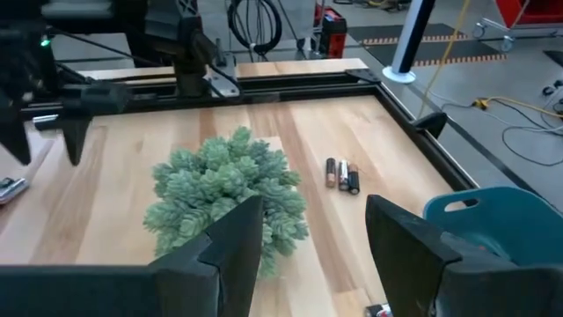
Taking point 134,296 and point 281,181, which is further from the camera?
point 281,181

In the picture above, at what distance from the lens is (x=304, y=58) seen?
2663 millimetres

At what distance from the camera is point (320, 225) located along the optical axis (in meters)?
0.358

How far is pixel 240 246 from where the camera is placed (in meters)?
0.073

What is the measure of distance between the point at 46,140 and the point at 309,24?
2.100m

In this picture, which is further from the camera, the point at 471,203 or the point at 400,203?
the point at 400,203

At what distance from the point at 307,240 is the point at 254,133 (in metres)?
0.217

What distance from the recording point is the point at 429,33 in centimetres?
338.1

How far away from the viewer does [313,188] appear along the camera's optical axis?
0.401 metres

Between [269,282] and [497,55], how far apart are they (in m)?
3.780

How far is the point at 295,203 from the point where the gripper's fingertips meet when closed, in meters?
0.141

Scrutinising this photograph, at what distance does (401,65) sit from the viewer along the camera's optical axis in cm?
242.9

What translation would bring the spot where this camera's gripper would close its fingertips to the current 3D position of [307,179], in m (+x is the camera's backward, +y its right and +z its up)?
(-0.306, 0.022, -0.009)

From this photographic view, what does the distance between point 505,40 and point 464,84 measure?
1227 mm

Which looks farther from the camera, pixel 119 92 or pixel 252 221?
pixel 119 92

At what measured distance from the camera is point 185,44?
1.495 ft

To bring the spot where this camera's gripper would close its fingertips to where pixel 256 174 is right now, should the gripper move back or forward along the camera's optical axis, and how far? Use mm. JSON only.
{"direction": "forward", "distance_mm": 134}

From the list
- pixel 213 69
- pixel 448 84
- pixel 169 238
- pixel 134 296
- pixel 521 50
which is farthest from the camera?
pixel 521 50

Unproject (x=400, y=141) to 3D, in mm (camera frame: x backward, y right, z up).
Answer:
(-490, 199, 32)

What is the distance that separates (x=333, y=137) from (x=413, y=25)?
86.91 inches

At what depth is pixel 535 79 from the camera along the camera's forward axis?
263.8 cm

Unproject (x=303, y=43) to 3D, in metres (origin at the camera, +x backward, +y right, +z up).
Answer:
(-2.650, 0.169, 1.082)

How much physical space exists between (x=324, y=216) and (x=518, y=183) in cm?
181.7

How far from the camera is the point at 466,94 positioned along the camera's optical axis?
236.8 centimetres

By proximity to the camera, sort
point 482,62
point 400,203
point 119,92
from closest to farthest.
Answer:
point 119,92, point 400,203, point 482,62

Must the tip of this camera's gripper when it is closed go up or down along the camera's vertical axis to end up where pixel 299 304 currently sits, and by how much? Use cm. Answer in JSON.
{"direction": "down", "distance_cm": 12.7}

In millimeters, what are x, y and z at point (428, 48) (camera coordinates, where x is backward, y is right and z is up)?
(-3044, 1544, 1193)
